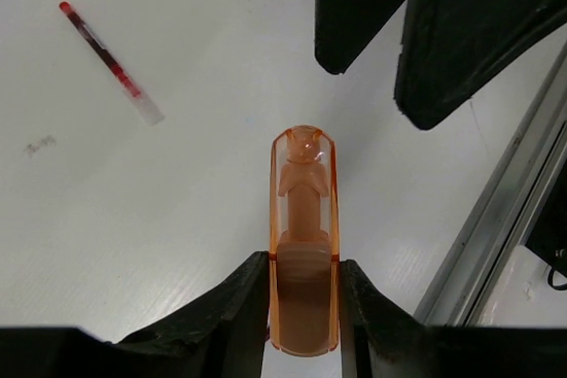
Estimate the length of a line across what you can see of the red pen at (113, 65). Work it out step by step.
Actual span ≈ 14.2 cm
Edge pixels: (65, 1), (157, 122)
Span in the image = √((157 − 65)² + (122 − 1)²) = 152 px
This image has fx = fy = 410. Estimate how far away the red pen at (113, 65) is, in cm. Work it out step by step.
Depth = focal length × actual span / span in the image = 410 × 14.2 / 152 = 38.3 cm
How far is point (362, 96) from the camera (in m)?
0.441
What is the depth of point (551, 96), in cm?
51.0
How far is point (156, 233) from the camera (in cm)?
37.0
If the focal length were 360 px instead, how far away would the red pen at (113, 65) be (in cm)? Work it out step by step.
Depth = focal length × actual span / span in the image = 360 × 14.2 / 152 = 33.6 cm
